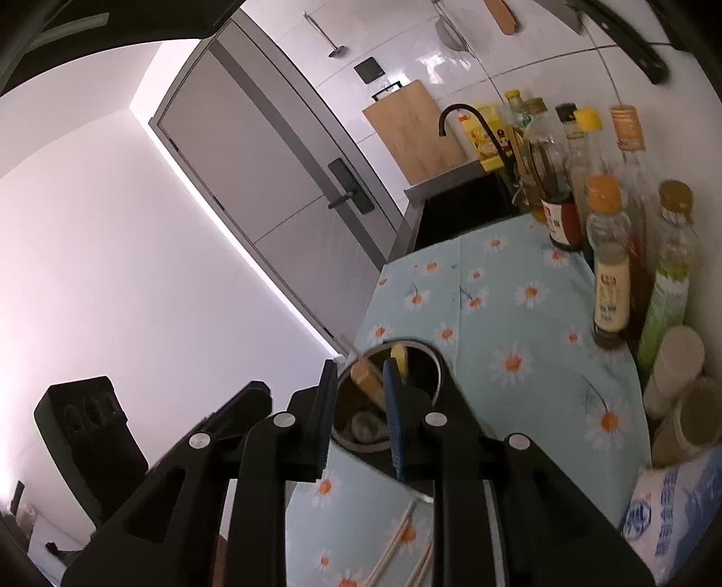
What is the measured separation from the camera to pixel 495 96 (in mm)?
696

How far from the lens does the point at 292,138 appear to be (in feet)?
3.46

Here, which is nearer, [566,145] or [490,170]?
[566,145]

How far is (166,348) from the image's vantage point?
1.11 meters

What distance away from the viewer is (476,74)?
0.66 m

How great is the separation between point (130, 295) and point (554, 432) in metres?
1.53

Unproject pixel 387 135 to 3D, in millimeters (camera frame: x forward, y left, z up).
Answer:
(914, -110, 620)

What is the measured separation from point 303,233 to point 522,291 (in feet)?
3.92

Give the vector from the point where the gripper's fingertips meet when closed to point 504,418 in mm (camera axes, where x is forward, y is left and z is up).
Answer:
(137, -167, -100)

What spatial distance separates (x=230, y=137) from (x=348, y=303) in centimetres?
115.5

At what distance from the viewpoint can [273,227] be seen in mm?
1427

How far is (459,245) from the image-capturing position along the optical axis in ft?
1.98

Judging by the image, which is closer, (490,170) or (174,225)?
(490,170)

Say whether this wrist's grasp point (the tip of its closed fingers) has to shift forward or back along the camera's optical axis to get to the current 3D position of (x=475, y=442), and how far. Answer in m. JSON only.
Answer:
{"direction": "back", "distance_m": 0.064}

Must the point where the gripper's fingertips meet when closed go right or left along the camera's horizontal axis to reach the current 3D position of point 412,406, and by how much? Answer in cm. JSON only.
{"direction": "right", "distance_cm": 1.7}

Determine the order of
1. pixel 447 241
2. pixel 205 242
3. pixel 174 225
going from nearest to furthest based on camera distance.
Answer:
pixel 447 241, pixel 174 225, pixel 205 242

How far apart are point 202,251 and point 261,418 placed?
153.2cm

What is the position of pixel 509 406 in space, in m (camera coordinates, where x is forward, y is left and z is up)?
(0.274, -0.177, -0.125)

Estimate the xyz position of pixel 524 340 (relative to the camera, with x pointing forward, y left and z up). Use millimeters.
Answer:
(324, -225, -55)

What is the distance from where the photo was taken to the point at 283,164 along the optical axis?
115.9cm

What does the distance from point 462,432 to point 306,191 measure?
4.300ft

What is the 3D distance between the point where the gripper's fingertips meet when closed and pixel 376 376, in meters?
0.11

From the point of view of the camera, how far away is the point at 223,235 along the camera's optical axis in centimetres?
150.3

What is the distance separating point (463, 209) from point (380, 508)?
979 mm

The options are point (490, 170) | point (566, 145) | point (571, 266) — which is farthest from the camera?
point (490, 170)

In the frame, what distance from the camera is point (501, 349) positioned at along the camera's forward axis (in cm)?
34.0

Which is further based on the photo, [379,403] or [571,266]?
[571,266]
